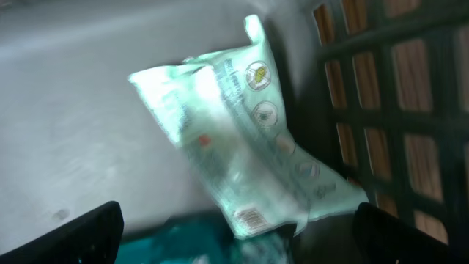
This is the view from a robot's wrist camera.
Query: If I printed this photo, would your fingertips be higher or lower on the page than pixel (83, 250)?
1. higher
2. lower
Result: 1
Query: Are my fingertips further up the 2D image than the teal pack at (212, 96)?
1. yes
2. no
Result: 2
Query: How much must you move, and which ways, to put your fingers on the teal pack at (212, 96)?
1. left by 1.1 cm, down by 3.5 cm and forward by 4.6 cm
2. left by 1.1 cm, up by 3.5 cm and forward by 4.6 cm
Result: 2
